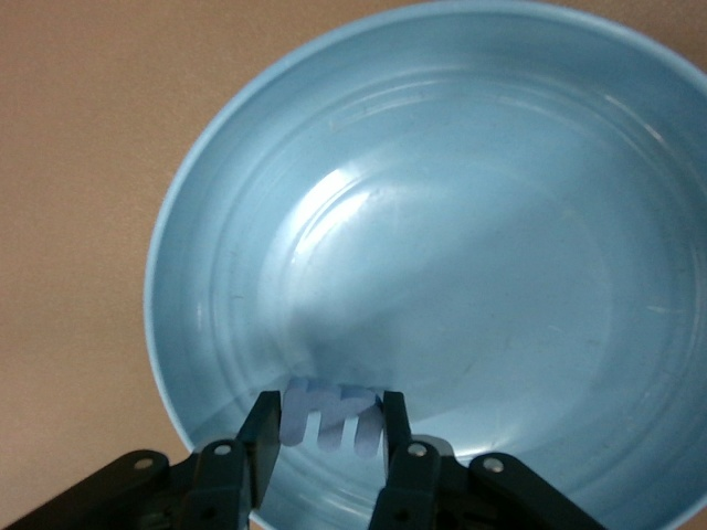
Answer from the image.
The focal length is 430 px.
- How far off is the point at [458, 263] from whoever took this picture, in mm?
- 147 mm
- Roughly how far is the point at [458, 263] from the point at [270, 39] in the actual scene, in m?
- 0.096 m
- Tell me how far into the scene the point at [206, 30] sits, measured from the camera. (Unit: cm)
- 13.8 cm
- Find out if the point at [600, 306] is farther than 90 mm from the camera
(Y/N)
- Y
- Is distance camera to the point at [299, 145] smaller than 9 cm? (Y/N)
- N
